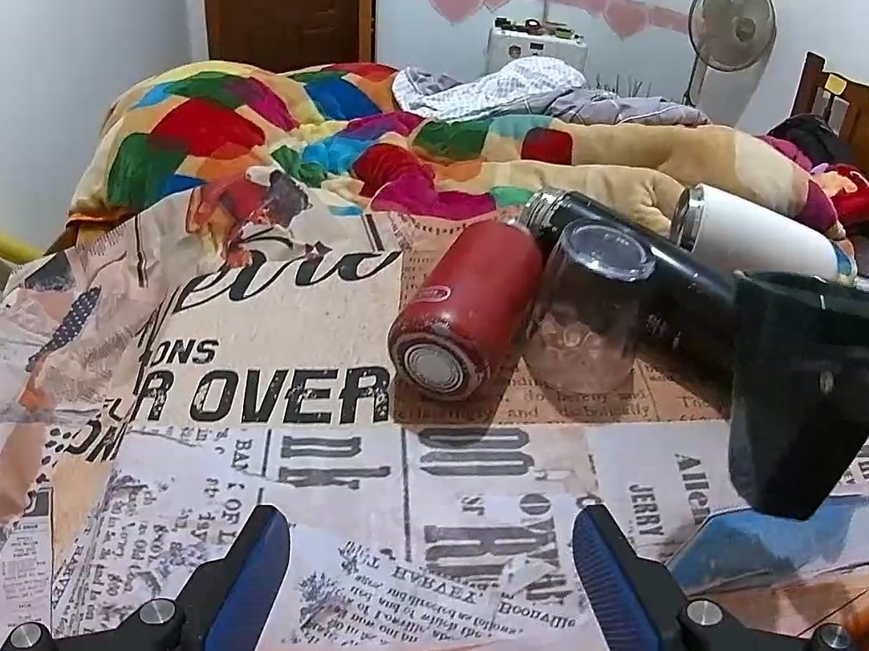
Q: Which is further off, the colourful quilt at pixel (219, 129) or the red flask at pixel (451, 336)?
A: The colourful quilt
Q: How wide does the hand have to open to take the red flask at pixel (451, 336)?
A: ~2.2in
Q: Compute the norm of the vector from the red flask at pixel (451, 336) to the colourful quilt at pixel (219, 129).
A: ~23.9in
